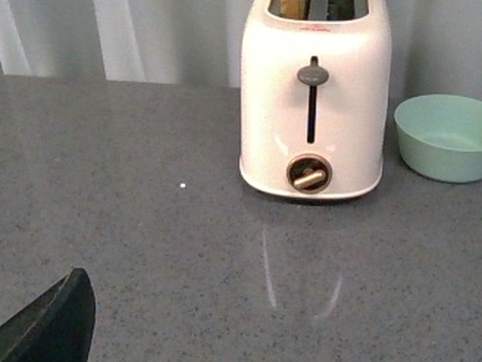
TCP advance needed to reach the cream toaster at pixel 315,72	13.5 inches
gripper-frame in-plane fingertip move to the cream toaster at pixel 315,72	right by 1.0 inches, down by 3.5 inches
